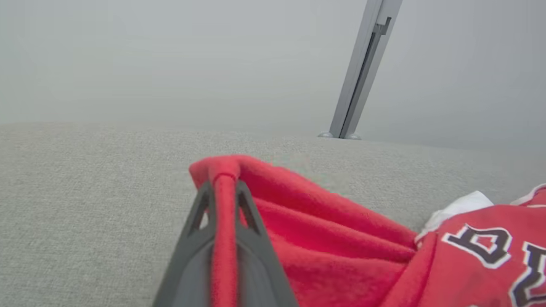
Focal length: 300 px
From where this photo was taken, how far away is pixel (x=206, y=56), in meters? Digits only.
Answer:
0.633
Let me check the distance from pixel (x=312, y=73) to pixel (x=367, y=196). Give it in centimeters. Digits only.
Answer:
42.7
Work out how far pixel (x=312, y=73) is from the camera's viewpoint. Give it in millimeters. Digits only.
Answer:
680
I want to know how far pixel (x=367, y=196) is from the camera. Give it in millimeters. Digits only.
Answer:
311
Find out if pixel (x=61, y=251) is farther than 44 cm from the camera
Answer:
No
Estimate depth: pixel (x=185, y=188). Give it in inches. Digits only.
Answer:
10.9
